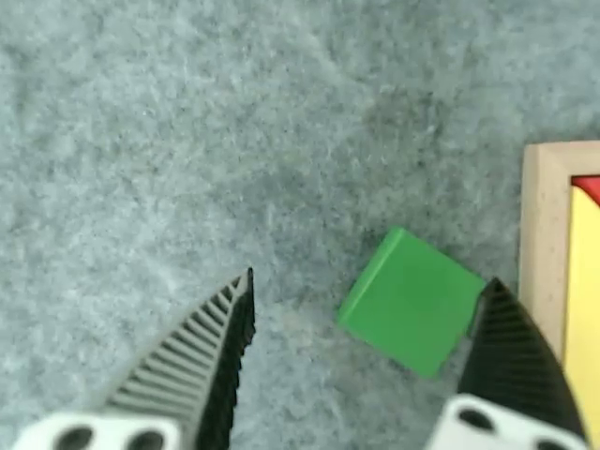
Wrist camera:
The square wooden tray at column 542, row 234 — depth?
About 12.0 centimeters
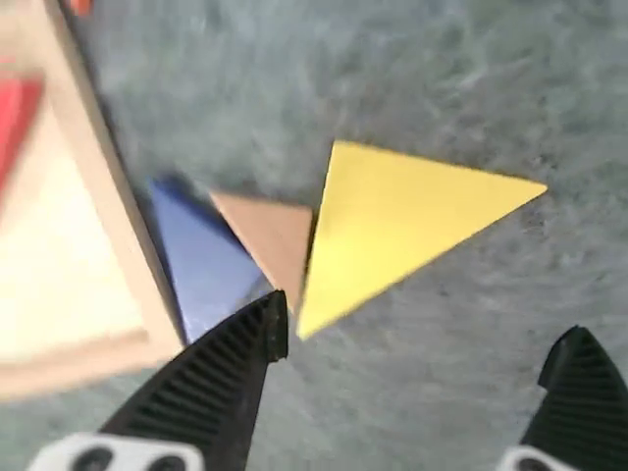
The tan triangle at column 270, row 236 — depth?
About 15.2 centimeters
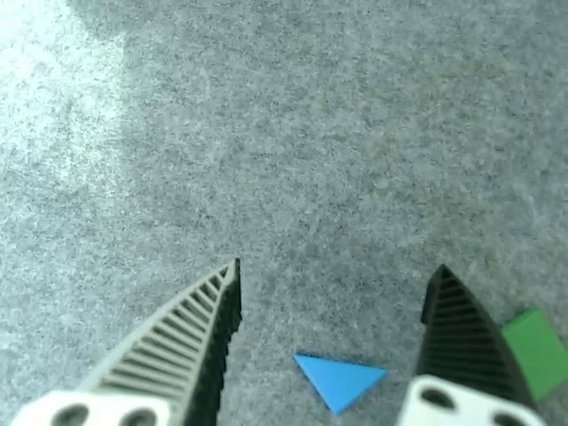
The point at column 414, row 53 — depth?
About 19.9 centimeters
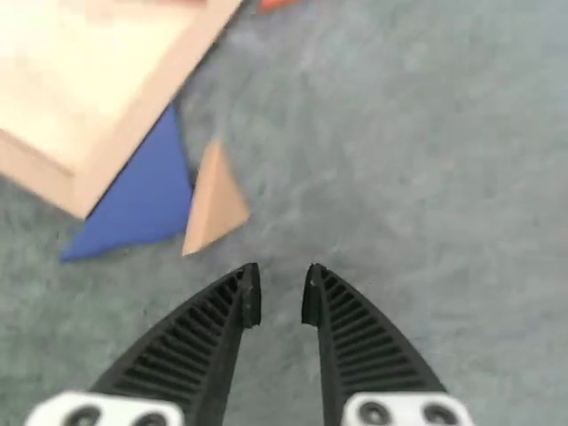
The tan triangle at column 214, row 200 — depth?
About 16.1 centimeters
